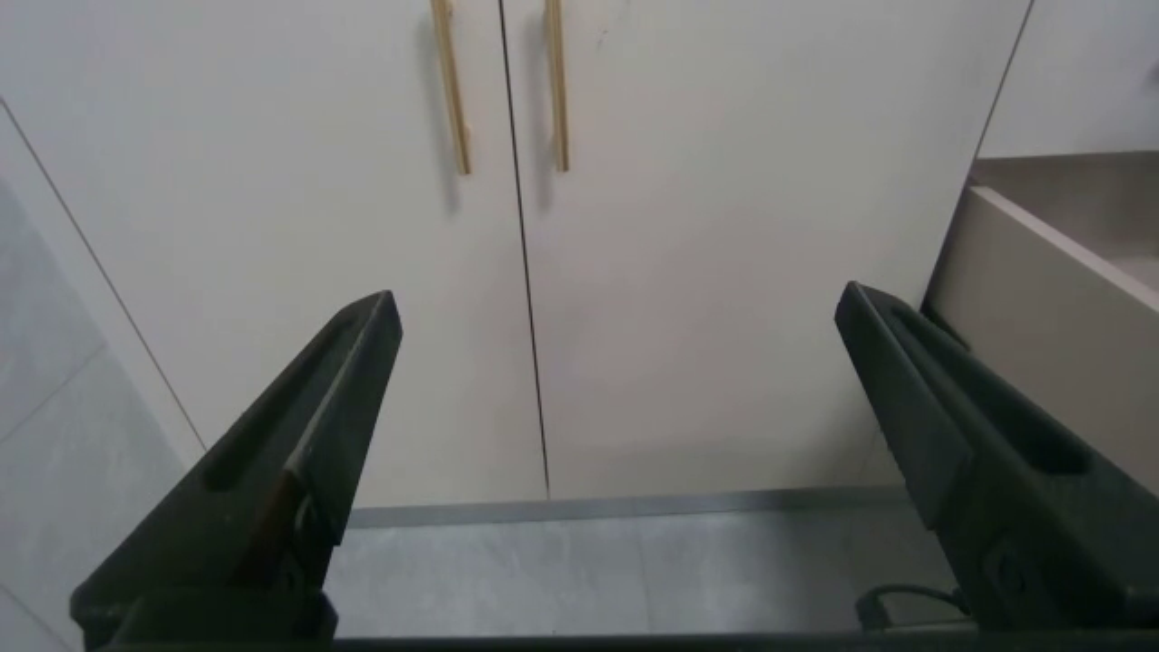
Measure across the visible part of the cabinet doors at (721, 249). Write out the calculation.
Real size ≈ 40.4 cm
Endpoints: (527, 249), (938, 249)
Size in the image = 938 - 527 = 411 px
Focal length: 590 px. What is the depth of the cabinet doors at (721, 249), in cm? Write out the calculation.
Distance = focal length * real size / size in the image = 590 * 40.4 / 411 = 58.0 cm
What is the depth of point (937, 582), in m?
0.746
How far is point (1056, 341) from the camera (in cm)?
46.6
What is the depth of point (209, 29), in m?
0.418
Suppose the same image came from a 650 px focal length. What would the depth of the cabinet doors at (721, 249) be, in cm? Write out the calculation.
Distance = focal length * real size / size in the image = 650 * 40.4 / 411 = 63.9 cm
